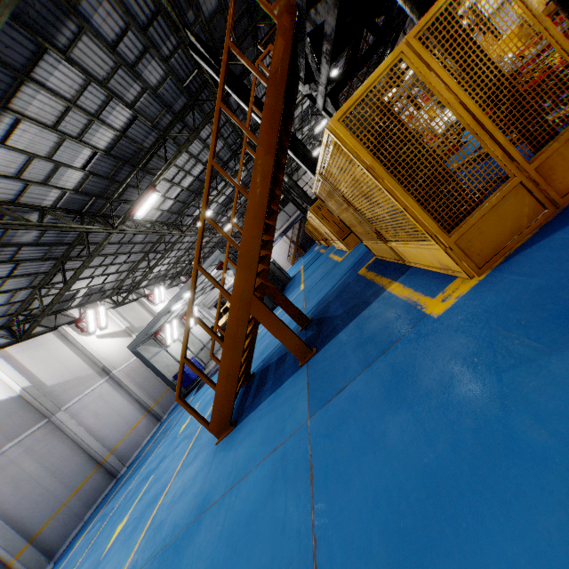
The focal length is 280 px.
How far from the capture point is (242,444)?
4551 millimetres

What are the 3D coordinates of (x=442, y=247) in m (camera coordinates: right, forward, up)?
(1.69, 3.05, 0.40)

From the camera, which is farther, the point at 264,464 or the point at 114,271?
the point at 114,271

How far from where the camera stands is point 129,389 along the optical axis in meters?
16.6

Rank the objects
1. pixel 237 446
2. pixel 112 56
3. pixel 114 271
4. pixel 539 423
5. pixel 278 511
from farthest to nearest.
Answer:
pixel 114 271, pixel 112 56, pixel 237 446, pixel 278 511, pixel 539 423

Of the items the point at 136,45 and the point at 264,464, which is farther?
the point at 136,45

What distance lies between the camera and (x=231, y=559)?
264cm

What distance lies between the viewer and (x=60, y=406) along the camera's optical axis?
13297 millimetres

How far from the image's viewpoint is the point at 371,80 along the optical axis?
278 cm

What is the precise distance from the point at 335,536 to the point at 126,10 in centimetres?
1154

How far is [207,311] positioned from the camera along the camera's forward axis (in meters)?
32.4

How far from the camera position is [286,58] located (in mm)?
4508

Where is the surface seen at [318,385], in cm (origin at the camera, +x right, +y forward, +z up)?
(49, 403, -143)

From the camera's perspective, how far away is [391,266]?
18.3 feet

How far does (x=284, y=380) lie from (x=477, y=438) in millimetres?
3907

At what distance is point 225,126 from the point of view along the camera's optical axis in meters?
16.1

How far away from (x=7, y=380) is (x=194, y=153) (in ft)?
45.3

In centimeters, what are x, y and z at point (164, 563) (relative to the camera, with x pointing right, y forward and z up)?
(-150, 357, -350)

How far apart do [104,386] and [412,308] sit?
17.6 meters

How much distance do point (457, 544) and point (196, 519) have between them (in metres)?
3.64

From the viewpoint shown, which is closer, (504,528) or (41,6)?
(504,528)

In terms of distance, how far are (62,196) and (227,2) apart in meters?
9.07

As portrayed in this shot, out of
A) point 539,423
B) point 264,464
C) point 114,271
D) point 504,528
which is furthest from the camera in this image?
point 114,271
